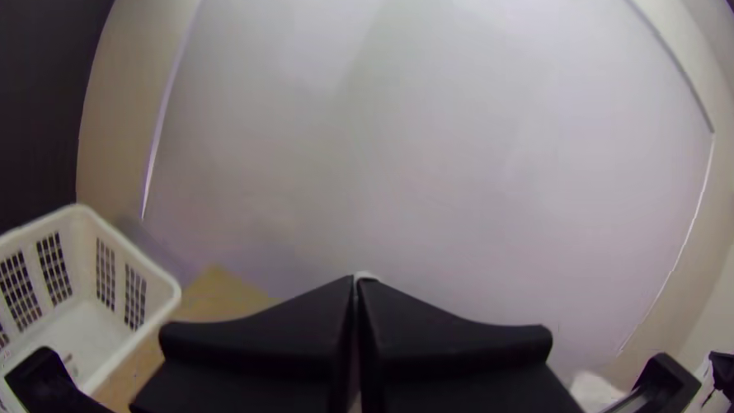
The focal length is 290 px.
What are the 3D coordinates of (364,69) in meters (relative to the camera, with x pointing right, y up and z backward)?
(-0.002, 0.301, -0.576)

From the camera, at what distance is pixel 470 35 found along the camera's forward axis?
1.747 ft

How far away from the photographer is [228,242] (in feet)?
2.323

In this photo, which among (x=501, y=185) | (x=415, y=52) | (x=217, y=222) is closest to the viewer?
(x=415, y=52)

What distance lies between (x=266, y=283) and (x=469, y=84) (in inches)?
28.18

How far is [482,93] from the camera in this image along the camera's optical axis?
1.861 feet

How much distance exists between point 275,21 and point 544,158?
72.9 centimetres

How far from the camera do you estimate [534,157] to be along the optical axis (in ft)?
1.938

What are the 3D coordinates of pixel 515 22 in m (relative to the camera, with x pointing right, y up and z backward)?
(0.361, 0.440, -0.509)

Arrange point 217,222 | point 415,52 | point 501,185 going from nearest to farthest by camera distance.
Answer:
point 415,52
point 501,185
point 217,222

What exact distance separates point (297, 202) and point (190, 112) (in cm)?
39.6

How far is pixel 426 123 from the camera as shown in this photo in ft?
1.956

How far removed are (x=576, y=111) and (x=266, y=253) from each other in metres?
0.887

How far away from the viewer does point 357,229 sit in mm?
668

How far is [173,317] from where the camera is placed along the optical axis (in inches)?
15.58

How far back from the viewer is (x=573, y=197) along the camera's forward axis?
0.604m

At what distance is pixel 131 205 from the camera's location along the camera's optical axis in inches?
28.47

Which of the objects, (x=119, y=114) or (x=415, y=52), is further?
(x=119, y=114)

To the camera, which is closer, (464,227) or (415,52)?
(415,52)

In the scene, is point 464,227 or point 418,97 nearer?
point 418,97

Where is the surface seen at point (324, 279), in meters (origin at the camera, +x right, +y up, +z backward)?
(-0.108, -0.188, -0.707)

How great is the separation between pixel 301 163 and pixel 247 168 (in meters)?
0.142

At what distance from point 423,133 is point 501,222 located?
0.286 m
